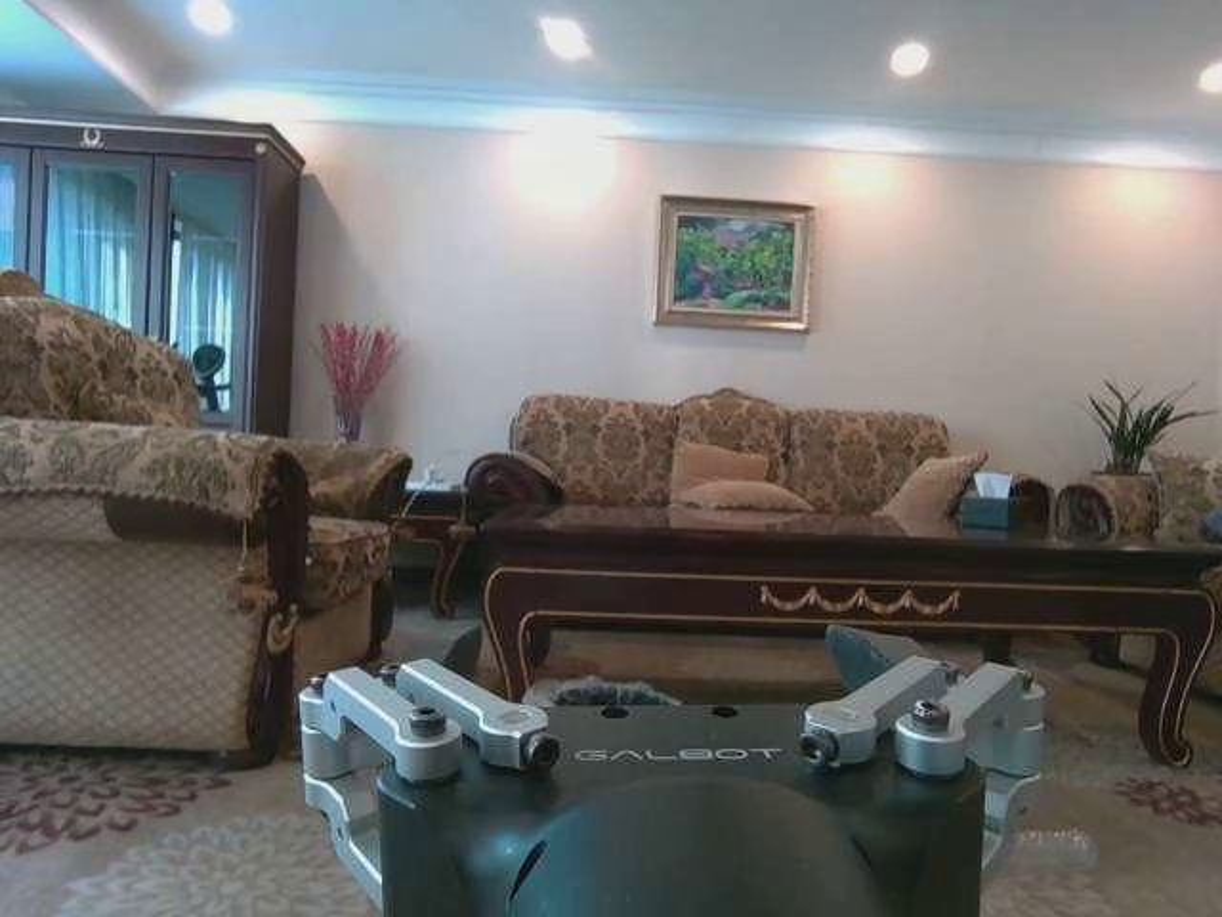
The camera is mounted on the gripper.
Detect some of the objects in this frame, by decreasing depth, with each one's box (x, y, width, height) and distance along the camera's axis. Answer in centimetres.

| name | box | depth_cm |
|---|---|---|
| framed painting | [655, 195, 158, 137] | 381.6 |
| green potted plant | [1088, 380, 123, 157] | 376.3 |
| pink flower vase | [334, 403, 29, 40] | 357.4 |
| patterned sofa | [466, 390, 483, 126] | 346.5 |
| beige cushion | [670, 441, 99, 61] | 340.6 |
| dark wooden cabinet | [0, 115, 304, 321] | 334.6 |
| beige cushion | [880, 451, 107, 71] | 312.0 |
| wooden side table | [393, 483, 82, 136] | 294.5 |
| beige cushion | [674, 480, 137, 32] | 293.2 |
| blue tissue box | [960, 495, 56, 34] | 207.9 |
| dark wooden coffee table | [481, 506, 741, 260] | 164.5 |
| patterned sofa | [0, 288, 411, 476] | 146.7 |

